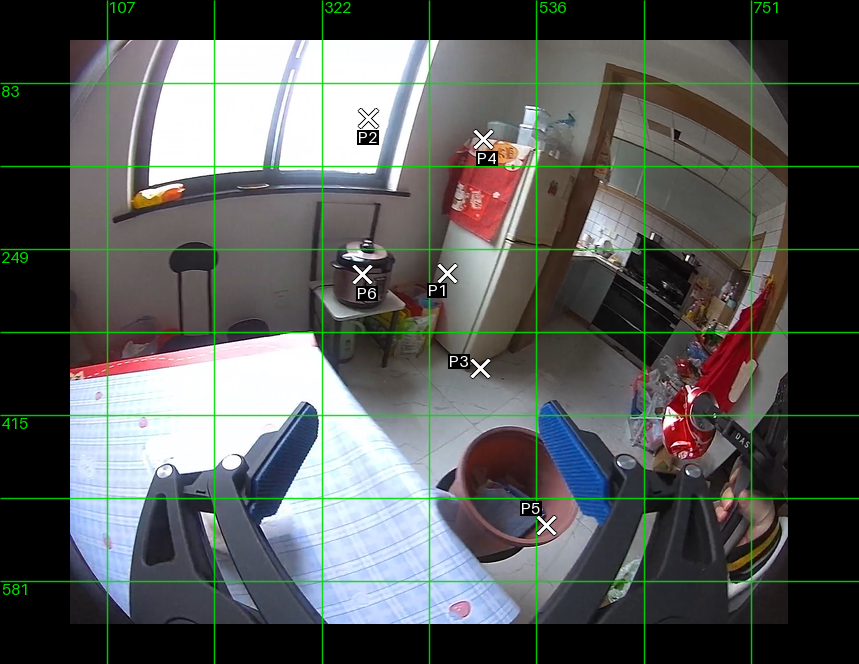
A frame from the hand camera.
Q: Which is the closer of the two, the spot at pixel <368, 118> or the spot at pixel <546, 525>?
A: the spot at pixel <546, 525>
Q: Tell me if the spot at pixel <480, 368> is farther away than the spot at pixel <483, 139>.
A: yes
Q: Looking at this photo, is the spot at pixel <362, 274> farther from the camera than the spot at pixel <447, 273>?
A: no
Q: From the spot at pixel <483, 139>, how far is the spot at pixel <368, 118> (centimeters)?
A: 65.8 centimetres
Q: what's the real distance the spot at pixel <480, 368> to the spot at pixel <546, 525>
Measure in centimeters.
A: 141.1 centimetres
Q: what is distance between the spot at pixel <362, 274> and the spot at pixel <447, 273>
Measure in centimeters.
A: 69.3 centimetres
